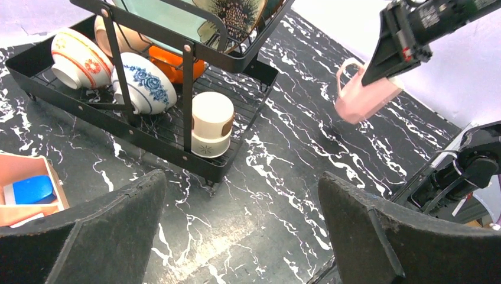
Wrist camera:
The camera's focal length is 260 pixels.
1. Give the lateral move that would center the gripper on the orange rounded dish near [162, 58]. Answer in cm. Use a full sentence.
The side offset from the fingertips to the orange rounded dish works out to 14.9 cm left.
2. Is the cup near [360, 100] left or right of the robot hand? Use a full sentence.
The lateral correction needed for the cup near [360, 100] is to the right.
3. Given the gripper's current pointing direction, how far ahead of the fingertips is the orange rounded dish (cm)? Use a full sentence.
Projected onto the approach axis, the distance from the fingertips to the orange rounded dish comes to 33.3 cm.
